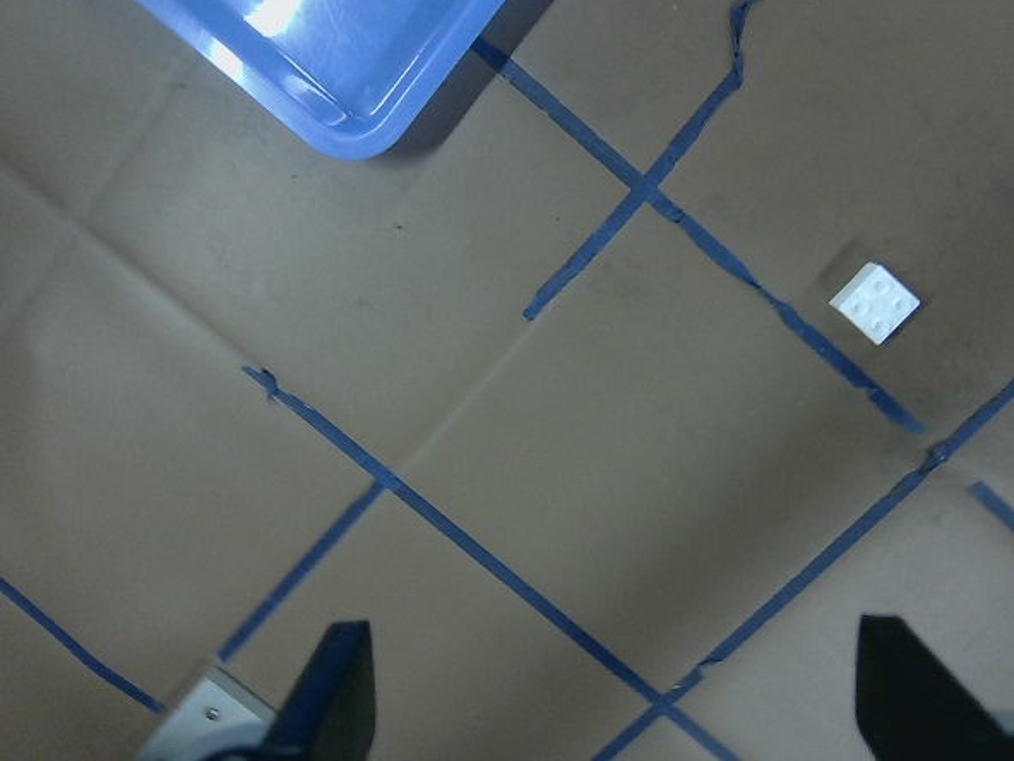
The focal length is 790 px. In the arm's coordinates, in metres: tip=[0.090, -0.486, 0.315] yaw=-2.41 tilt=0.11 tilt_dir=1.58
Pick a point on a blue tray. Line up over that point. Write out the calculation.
Blue tray: at (339, 31)
Spot straight below the gripper: (612, 352)
Offset right in the picture: about -0.151 m
Offset up in the picture: about 0.187 m
Picture right, in the arm's axes = (cos(yaw), sin(yaw)) = (cos(-2.41), sin(-2.41)) = (-0.744, -0.668)
Picture up, in the arm's axes = (-sin(yaw), cos(yaw)) = (0.668, -0.744)
Move = offset right * picture right + offset up * picture up = -0.151 * (-0.744, -0.668) + 0.187 * (0.668, -0.744) = (0.237, -0.038) m
Target = tip + move = (0.090, -0.486) + (0.237, -0.038) = (0.327, -0.524) m
Length of the move = sqrt(0.237^2 + (-0.038)^2) = 0.240 m
Lined up already (within 0.02 m)? 0.240 >= 0.02, so no
